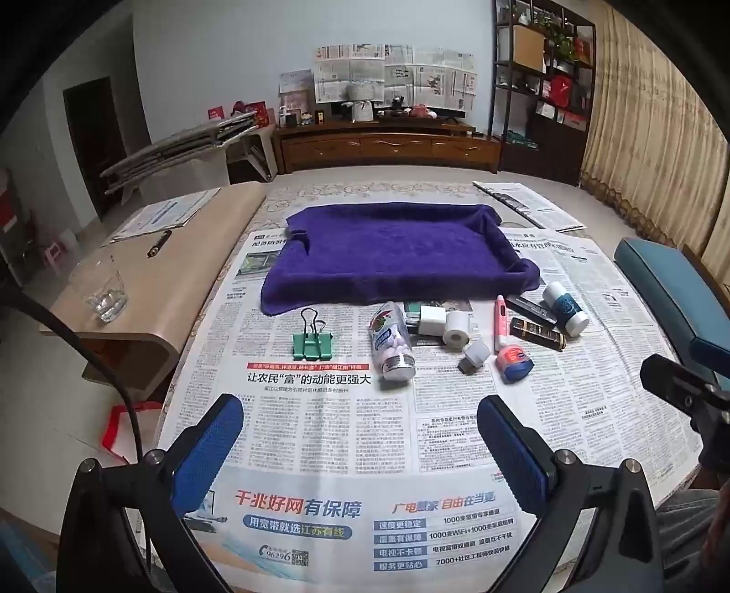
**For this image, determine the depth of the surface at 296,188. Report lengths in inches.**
It's about 25.8 inches away.

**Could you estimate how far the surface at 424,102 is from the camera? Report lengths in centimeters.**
I'd say 168.7 centimeters.

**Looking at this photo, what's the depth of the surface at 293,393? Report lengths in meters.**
The surface at 293,393 sits about 0.271 meters away.

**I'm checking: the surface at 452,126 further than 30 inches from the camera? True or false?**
True

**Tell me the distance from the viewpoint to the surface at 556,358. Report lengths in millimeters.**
Looks like 278 millimeters.

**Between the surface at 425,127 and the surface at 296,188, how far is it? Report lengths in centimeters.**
I get 171.4 centimeters.

